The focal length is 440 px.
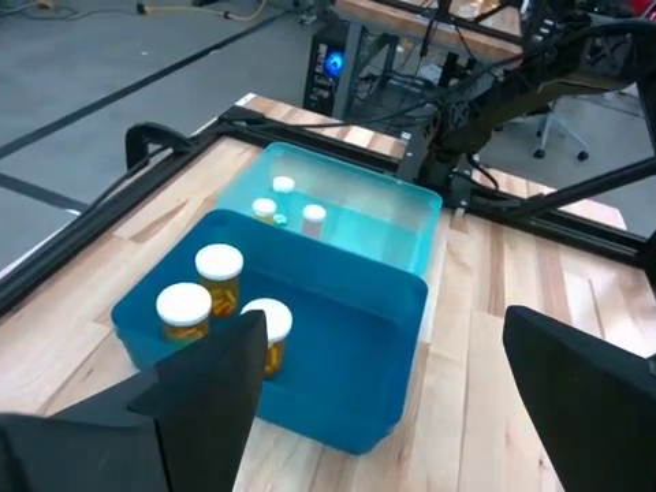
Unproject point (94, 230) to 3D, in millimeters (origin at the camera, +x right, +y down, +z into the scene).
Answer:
(-273, -18, 526)

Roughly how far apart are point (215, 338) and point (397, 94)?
3.337 metres

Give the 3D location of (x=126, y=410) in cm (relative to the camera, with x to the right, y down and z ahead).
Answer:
(-2.7, 2.2, 6.0)

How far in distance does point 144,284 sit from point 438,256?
391 millimetres

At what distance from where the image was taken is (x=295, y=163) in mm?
665

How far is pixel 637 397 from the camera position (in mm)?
61

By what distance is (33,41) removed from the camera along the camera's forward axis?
3176mm

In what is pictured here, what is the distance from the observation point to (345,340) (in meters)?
0.481

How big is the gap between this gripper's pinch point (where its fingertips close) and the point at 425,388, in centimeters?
37.4

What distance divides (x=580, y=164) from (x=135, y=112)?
3.109 m

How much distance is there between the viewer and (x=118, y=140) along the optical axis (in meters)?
2.410

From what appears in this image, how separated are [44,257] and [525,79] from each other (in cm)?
55.3

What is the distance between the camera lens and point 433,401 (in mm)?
441

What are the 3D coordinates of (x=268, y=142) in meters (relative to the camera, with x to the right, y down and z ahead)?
(-0.101, -0.176, 0.763)

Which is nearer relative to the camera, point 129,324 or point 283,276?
point 129,324

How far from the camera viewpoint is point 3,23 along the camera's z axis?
130.27 inches

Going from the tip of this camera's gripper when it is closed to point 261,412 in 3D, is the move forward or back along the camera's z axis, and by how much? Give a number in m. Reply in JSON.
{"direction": "forward", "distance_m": 0.274}

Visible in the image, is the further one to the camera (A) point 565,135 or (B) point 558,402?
(A) point 565,135

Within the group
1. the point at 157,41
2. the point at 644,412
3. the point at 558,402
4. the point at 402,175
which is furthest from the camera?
the point at 157,41

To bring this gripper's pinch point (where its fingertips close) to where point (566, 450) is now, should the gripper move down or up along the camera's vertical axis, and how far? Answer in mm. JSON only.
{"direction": "down", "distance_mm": 18}

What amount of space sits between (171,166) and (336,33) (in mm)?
2538

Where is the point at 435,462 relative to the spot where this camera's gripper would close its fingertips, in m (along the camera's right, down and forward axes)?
(0.083, 0.175, 0.283)

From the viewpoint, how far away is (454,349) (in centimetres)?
49.8

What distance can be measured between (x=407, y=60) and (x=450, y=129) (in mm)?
3069

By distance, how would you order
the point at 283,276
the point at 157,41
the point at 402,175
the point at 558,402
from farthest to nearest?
the point at 157,41 > the point at 402,175 > the point at 283,276 > the point at 558,402

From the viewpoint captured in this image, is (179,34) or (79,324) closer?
(79,324)

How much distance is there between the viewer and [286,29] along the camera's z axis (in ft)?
14.600
